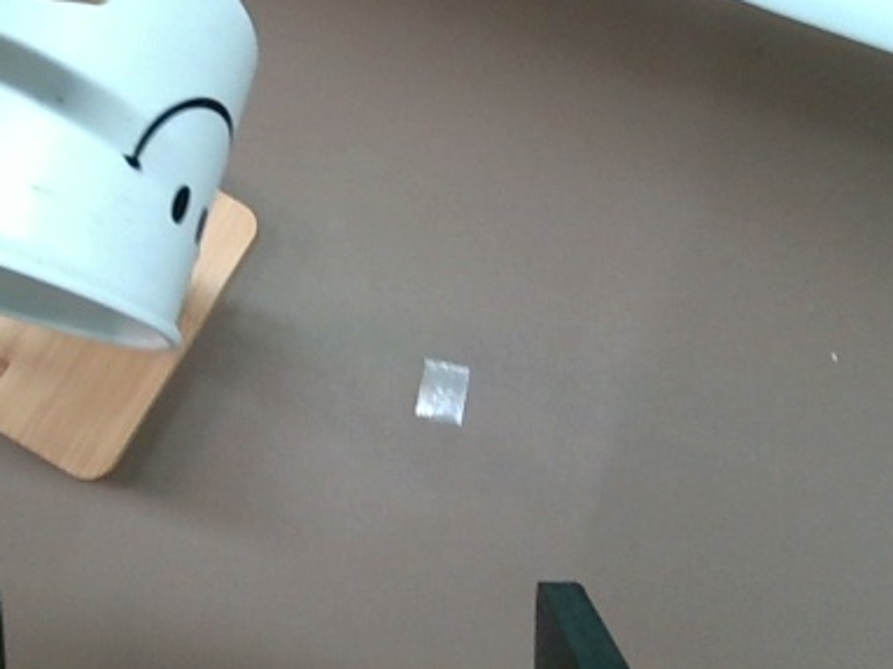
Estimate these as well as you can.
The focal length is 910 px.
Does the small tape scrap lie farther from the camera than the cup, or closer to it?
Farther.
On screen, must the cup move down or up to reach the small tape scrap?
Down.
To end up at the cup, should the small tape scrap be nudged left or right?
Left.
